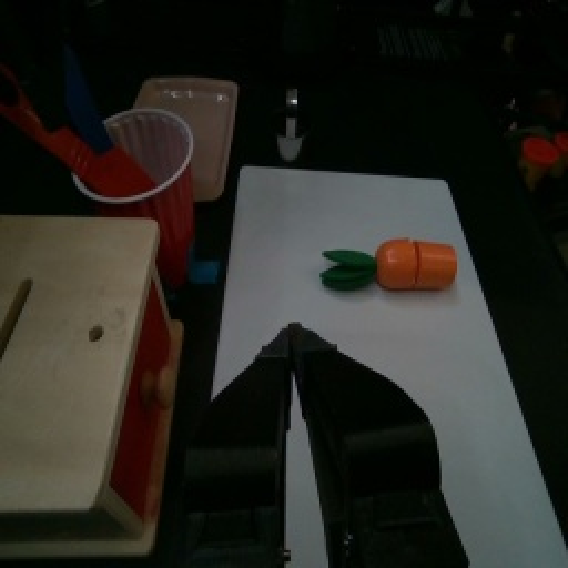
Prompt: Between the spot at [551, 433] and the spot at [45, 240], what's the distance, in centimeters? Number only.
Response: 45.4

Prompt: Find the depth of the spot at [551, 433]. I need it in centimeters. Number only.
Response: 31.9

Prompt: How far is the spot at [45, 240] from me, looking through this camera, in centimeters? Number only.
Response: 26.6

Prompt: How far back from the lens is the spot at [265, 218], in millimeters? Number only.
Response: 430

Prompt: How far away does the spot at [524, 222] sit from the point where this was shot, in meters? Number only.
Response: 0.445

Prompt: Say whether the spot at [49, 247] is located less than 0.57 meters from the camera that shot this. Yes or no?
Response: yes

